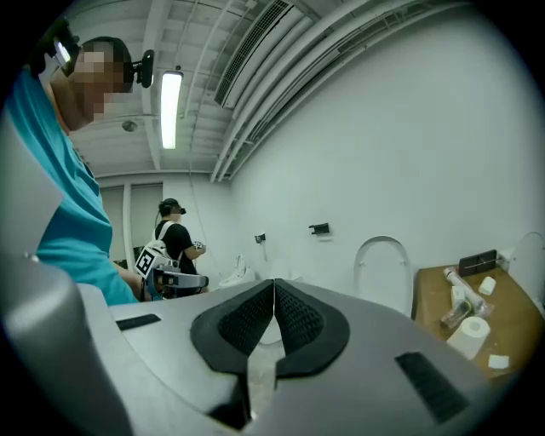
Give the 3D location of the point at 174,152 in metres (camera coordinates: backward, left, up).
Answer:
(-1.909, 1.863, 1.205)

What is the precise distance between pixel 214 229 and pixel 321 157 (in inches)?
94.59

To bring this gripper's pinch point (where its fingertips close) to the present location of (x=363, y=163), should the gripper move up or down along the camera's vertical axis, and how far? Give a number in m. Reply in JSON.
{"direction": "up", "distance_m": 0.470}

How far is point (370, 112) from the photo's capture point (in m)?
0.718

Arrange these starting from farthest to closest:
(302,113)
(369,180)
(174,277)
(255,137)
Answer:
(255,137)
(302,113)
(369,180)
(174,277)

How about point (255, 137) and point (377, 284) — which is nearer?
point (377, 284)

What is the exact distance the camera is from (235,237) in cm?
276.4

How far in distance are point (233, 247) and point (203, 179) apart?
66.98 inches

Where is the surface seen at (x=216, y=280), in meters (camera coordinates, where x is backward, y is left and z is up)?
(-2.342, 1.177, -1.325)

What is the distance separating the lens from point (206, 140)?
6.336 ft

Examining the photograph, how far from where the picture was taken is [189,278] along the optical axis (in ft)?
0.801

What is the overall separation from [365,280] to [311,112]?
1629 mm

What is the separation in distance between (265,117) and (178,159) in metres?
1.960

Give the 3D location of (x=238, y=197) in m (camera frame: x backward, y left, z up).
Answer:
(-2.696, 0.781, 0.391)

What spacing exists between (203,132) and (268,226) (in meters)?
1.897

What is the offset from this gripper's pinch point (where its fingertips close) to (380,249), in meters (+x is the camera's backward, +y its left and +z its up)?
(-0.545, -0.666, -0.158)

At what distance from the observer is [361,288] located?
0.694m

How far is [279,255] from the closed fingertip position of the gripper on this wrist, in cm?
175.0

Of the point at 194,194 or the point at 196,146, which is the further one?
the point at 194,194

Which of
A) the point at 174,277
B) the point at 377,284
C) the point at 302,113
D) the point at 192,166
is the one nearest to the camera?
the point at 174,277

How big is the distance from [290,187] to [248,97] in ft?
3.846

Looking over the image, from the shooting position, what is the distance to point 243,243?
263.6 cm

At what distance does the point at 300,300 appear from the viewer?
7.8 cm

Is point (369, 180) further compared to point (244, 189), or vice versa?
point (244, 189)

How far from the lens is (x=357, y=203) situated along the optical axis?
0.947 meters

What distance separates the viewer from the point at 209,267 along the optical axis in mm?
2334

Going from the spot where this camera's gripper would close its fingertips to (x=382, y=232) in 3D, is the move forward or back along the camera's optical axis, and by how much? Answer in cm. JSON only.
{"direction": "forward", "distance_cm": 69.4}
